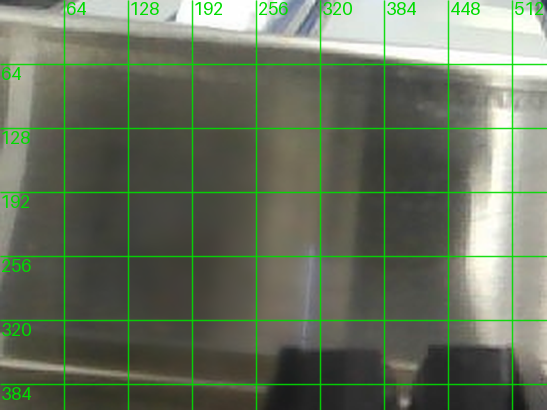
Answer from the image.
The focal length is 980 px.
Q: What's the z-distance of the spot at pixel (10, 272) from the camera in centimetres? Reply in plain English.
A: It's roughly 20.8 cm from the lens.
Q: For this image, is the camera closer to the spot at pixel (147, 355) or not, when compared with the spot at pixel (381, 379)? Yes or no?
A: no
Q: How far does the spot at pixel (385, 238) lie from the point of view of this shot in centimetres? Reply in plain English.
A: Estimated at 19.1 cm.
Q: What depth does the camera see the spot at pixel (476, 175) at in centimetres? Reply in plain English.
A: The spot at pixel (476, 175) sits about 18.5 cm away.
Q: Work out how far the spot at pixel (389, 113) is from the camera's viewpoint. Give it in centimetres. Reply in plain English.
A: The depth is 18.4 cm.
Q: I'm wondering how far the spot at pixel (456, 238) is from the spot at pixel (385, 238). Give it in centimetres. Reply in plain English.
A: It comes to 1.4 cm.
